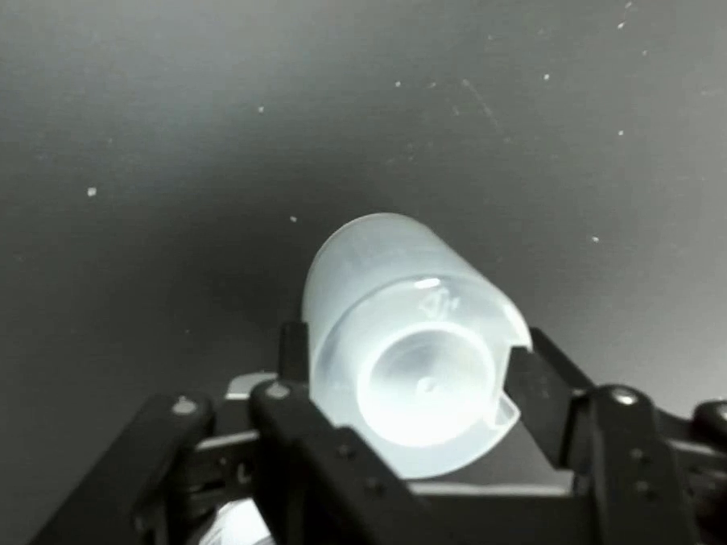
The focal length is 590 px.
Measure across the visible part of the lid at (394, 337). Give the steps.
Real size ≈ 7.5 cm
Edges: (311, 265), (506, 433)
Size in pixels = √((506 - 311)² + (433 - 265)²) = 257 px
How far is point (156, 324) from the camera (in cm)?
19.0
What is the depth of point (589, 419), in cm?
11.5
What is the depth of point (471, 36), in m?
0.170
